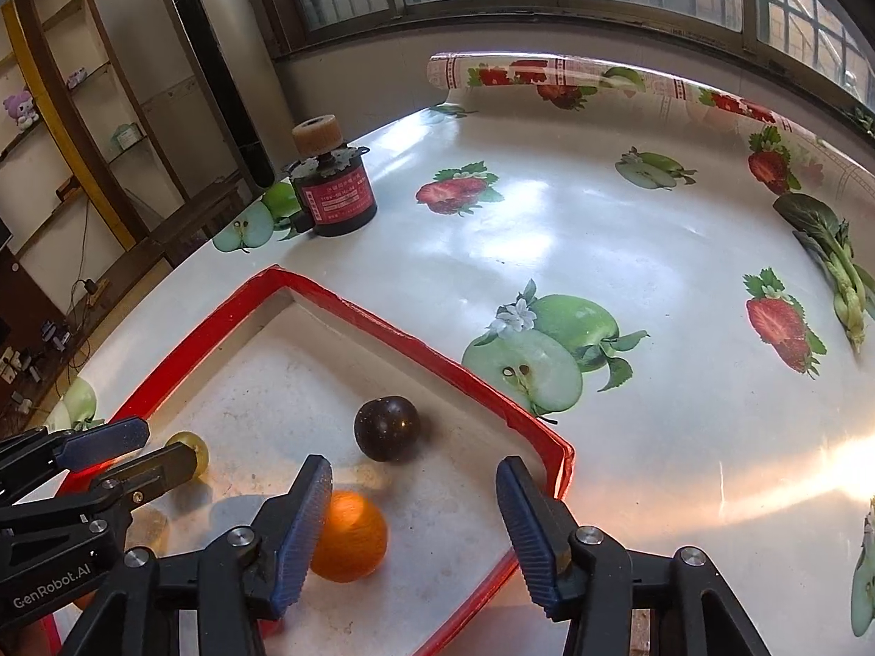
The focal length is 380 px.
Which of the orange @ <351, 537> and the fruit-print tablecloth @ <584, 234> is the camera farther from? the fruit-print tablecloth
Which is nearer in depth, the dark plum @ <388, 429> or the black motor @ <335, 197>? the dark plum
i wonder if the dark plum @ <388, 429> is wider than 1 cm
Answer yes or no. yes
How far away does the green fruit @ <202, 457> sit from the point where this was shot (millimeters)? approximately 168 mm
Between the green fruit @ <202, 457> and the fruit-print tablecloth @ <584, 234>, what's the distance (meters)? approximately 0.269 m
